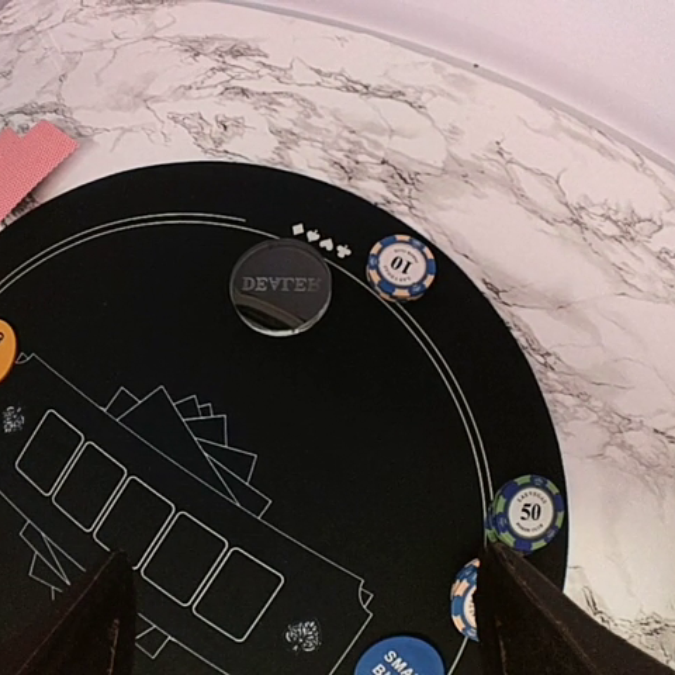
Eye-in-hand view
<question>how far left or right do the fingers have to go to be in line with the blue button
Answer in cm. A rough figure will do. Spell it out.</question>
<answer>right by five centimetres</answer>
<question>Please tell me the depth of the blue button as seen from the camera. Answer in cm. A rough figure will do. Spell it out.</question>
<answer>twenty-one centimetres</answer>
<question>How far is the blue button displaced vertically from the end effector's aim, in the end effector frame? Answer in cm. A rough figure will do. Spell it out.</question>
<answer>down by sixteen centimetres</answer>
